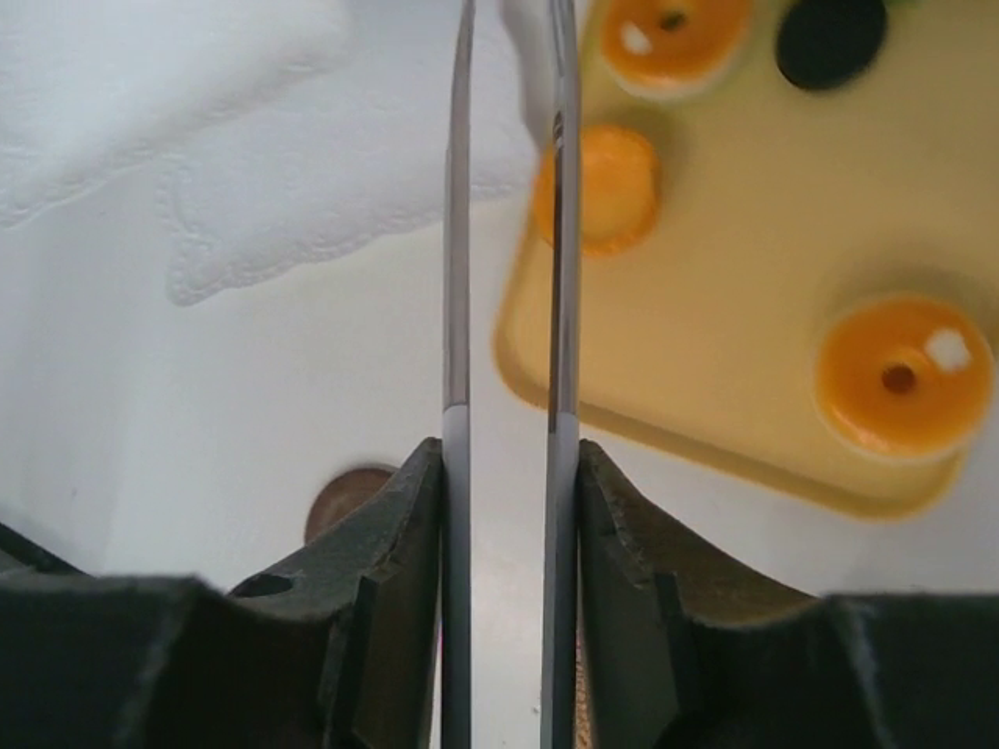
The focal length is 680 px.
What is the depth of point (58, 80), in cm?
29.2
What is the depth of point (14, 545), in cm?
49.1
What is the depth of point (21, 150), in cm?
29.5
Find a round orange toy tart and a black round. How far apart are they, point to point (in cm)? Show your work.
Round orange toy tart: at (903, 367), depth ~ 27.6 cm
Black round: at (834, 30), depth ~ 29.7 cm
Offset across the image ~ 15.1 cm
Depth offset = 29.7 - 27.6 = 2.1 cm
Straight-line distance = sqrt(offset across the image**2 + depth offset**2) = sqrt(15.1**2 + 2.1**2) = 15.2 cm
